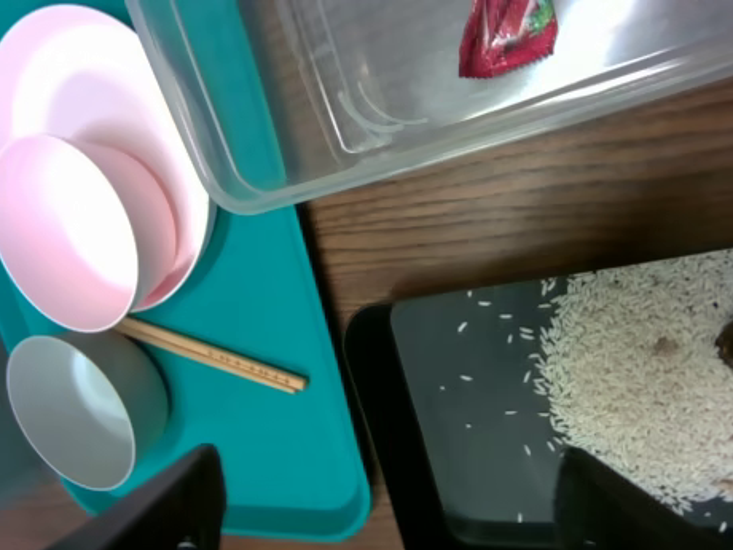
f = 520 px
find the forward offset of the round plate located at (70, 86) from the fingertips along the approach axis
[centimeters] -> 27.3 cm
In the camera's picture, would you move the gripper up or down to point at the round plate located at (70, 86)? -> up
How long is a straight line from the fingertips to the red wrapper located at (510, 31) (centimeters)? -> 19.8 cm
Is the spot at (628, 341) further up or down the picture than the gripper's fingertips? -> up
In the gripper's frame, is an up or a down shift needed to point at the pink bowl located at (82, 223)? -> down
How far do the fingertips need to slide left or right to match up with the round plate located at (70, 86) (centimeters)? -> 20.2 cm to the left
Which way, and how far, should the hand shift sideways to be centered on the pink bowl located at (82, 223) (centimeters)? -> 21.2 cm to the left
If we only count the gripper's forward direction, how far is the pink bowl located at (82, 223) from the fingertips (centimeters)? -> 26.6 cm
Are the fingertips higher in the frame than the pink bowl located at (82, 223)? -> no
